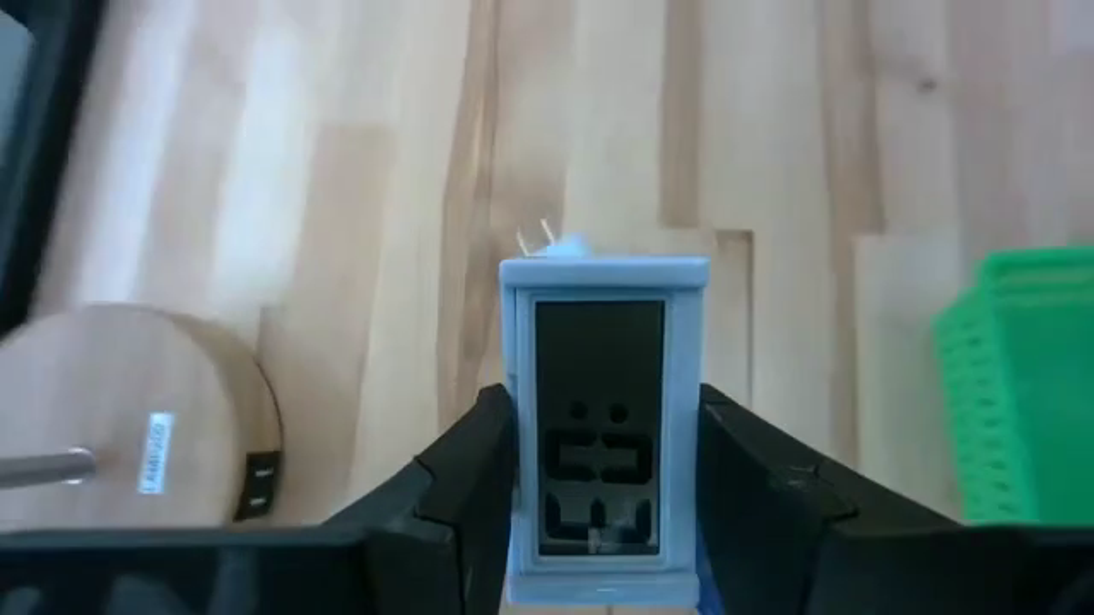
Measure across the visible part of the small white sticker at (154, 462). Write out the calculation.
Actual span ≈ 3.3 cm
Edge pixels: (150, 495), (162, 412)
Span in pixels = √((162 - 150)² + (495 - 412)²) = 84 px
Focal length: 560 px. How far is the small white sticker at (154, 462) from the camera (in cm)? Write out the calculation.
Depth = focal length · actual span / span in pixels = 560 · 3.3 / 84 = 22.0 cm
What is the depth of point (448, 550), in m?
0.055
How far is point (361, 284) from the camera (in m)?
0.265
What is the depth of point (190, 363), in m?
0.232
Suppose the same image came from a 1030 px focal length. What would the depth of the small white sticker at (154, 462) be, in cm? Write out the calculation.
Depth = focal length · actual span / span in pixels = 1030 · 3.3 / 84 = 40.5 cm
